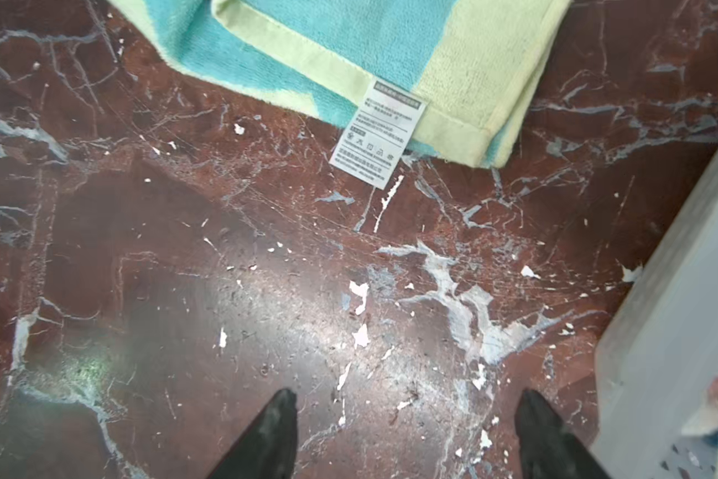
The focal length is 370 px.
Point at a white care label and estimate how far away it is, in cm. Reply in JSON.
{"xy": [369, 147], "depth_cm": 18.8}
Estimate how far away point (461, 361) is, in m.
0.197
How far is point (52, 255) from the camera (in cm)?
23.2
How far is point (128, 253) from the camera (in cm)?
22.4
